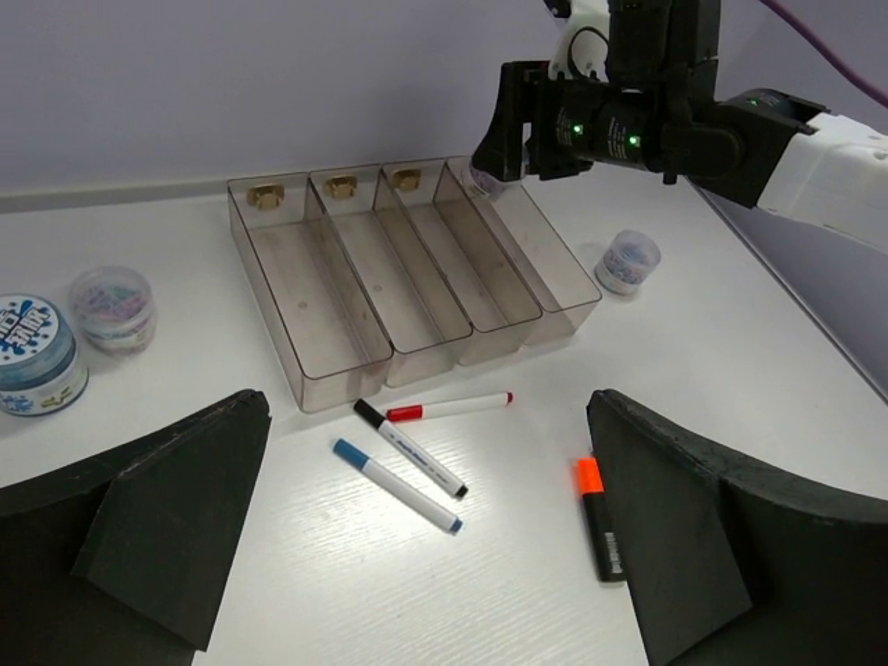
In the direction the gripper is pointing, how far off is the blue-white lid near (35,333)?
(1) 257 mm (2) 156 mm
=> 2
Does the blue-white lid near (35,333) sit on the left-hand side of the gripper in this picture?
(1) Yes (2) No
=> 1
